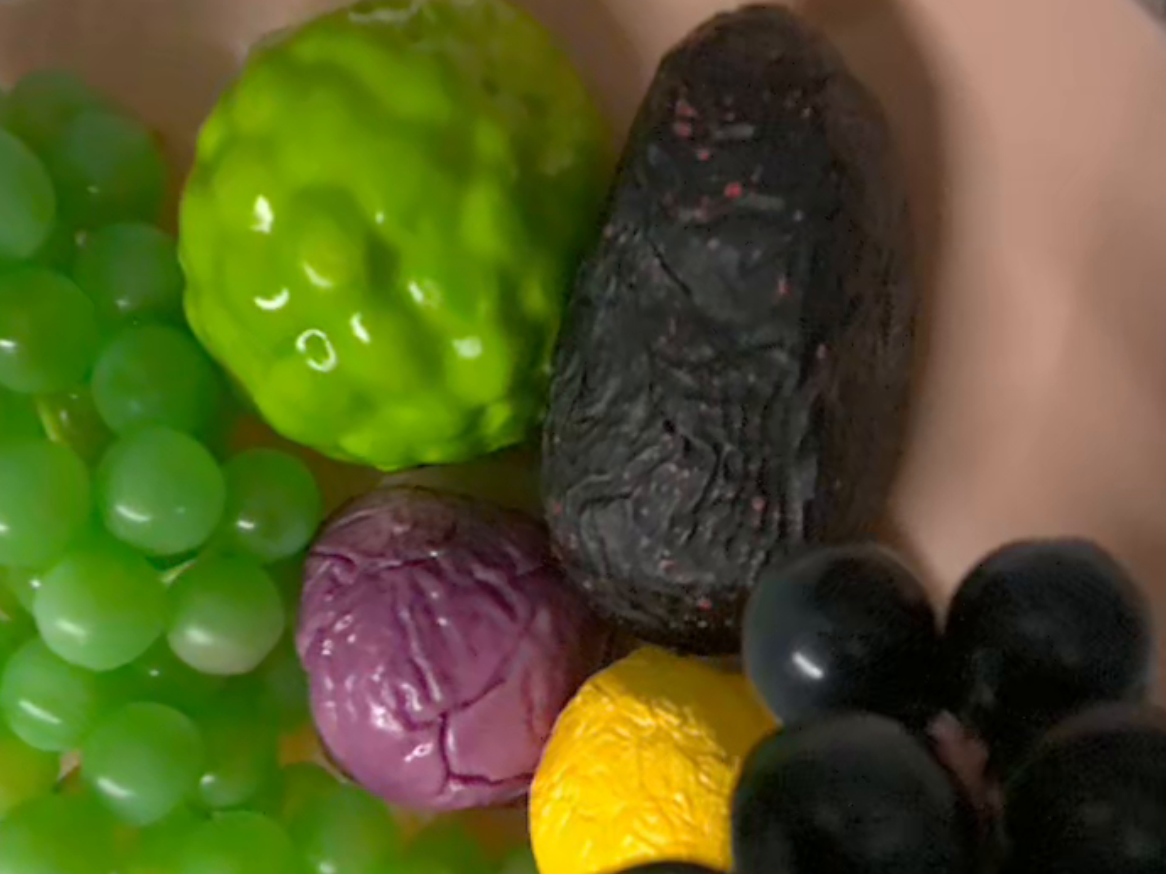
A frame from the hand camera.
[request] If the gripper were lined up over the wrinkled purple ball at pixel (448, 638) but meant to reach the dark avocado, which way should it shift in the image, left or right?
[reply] Right
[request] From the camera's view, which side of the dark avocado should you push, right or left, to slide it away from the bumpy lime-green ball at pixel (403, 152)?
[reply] Left
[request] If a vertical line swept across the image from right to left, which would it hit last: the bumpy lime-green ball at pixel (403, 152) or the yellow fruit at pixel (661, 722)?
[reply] The bumpy lime-green ball
